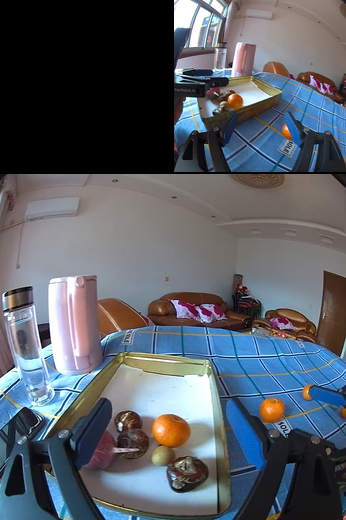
1. Which object, the small orange located at (285,132) or point (283,42), has more distance to the camera?
point (283,42)
2. How distant is point (326,65) from the small orange located at (285,132) (m)? Leave out the unit.
3.50
3. Checking: how far is point (326,65) from my camera right now (m)? Leave out the unit.
2.36
4. Estimate depth: point (285,64). Give it in m. Leave out the unit.
2.48
5. Of point (320,52) and point (288,95), is the latter farther from the camera? Write 1 for yes and 0 for no.
0
6. Which one is less deep in the scene, point (205,35) or point (219,103)?
point (219,103)
